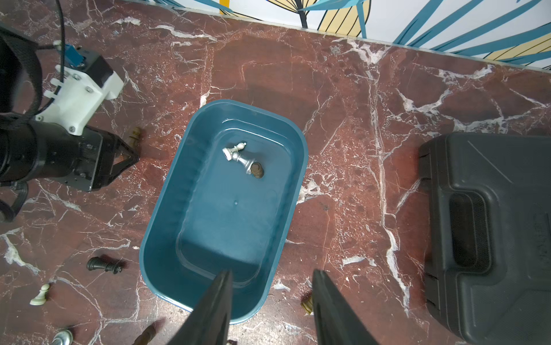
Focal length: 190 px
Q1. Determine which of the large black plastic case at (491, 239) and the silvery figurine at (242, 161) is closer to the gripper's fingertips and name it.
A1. The silvery figurine

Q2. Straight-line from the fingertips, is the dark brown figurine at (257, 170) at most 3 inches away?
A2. Nope

